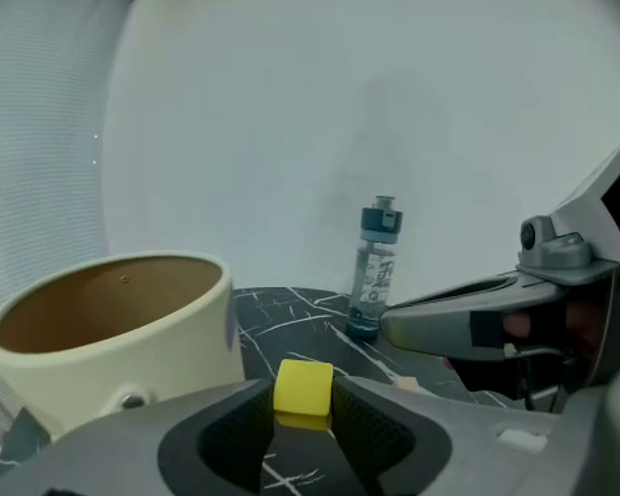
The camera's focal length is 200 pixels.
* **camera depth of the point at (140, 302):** 17.2 centimetres
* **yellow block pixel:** (303, 388)
